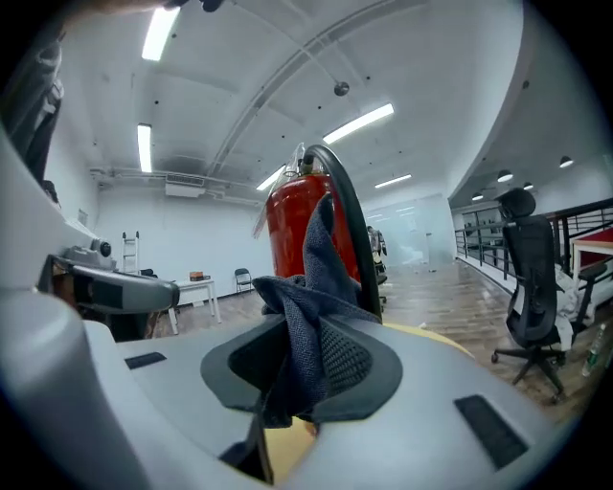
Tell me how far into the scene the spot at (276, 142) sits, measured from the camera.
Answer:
302.6 centimetres
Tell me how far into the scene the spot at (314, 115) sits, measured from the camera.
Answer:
237.2 centimetres
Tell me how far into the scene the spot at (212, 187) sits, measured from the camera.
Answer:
338.6 centimetres
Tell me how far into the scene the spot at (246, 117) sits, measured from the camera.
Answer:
194.4 centimetres
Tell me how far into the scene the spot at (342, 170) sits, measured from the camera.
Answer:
11.7 centimetres
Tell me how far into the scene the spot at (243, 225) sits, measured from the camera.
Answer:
442.9 centimetres
